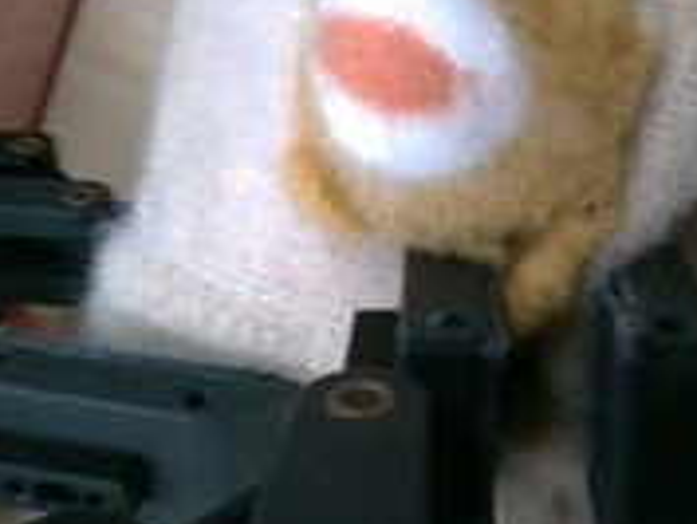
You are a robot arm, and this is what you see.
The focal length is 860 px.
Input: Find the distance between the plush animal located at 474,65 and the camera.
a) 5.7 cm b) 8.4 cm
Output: b
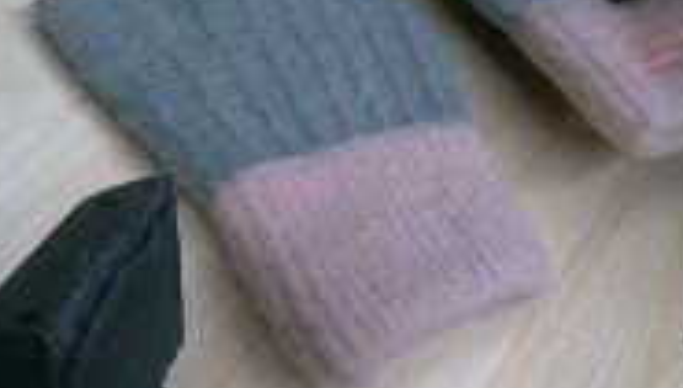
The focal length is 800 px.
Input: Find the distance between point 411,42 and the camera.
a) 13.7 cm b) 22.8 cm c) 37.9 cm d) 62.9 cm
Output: b
